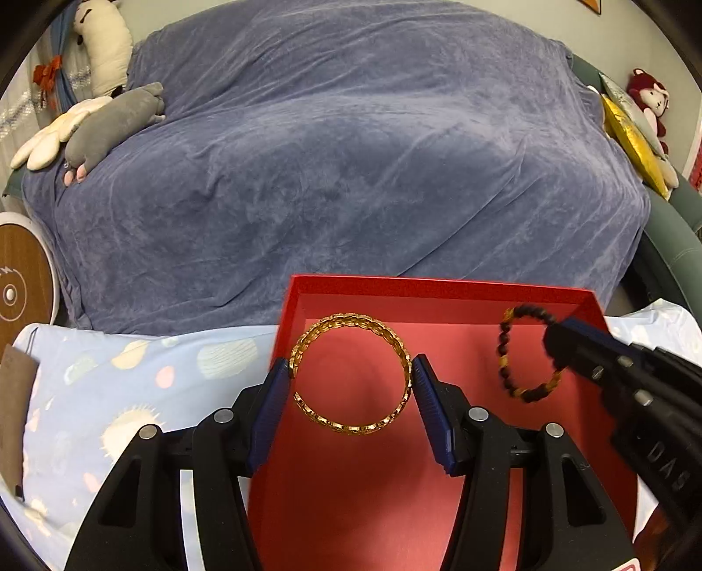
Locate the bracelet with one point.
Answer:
[524,351]

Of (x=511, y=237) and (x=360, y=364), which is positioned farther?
(x=511, y=237)

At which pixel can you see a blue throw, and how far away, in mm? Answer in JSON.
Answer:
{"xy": [373, 153], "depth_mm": 477}

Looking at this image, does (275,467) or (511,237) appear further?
(511,237)

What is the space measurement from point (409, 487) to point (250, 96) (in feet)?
3.14

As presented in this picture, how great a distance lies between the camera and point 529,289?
0.551ft

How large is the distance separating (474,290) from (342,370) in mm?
106

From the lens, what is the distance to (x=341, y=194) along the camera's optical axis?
1.709 feet

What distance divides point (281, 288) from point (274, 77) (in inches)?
26.32

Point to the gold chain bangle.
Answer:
[351, 374]

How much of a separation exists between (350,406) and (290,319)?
6.7 centimetres

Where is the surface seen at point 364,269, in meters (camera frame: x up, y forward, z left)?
(0.059, 0.614, -0.027)

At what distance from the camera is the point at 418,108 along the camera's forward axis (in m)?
0.55

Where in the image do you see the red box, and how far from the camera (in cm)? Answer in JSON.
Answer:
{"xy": [438, 291], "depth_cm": 17.6}

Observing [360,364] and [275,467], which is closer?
[275,467]

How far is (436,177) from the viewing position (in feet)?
1.64

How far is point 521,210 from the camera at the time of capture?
534 mm

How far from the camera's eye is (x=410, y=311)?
0.19 meters

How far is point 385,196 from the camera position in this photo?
20.57 inches

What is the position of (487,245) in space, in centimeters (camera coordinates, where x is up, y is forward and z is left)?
(11.8, 58.3, -32.0)

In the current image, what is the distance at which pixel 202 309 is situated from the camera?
26.41 inches
